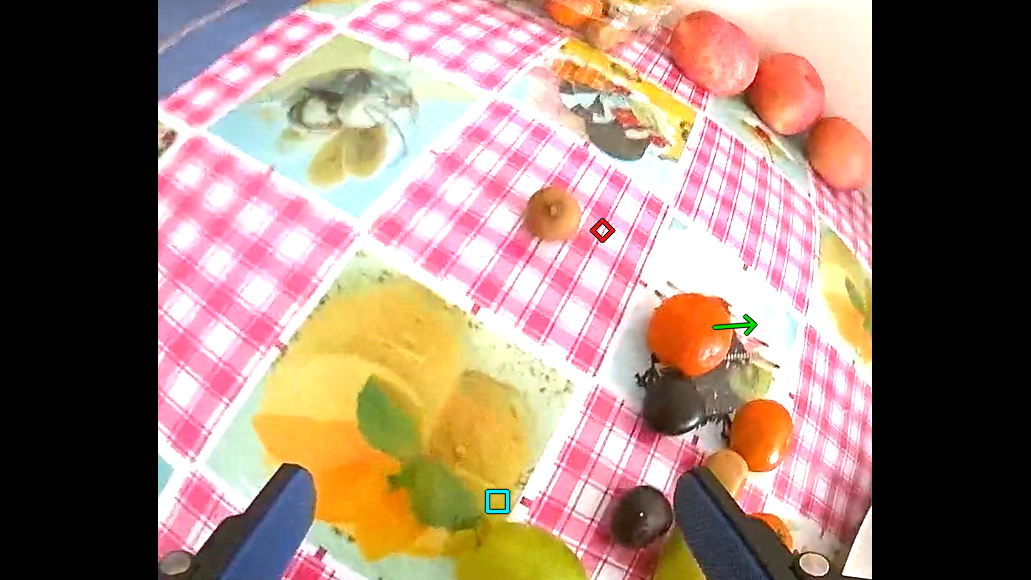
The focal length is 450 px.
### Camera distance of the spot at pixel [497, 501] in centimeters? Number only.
16

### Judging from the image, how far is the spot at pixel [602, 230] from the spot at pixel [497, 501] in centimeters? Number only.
14

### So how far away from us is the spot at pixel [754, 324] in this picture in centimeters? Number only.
24

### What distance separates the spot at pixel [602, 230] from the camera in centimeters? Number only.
23

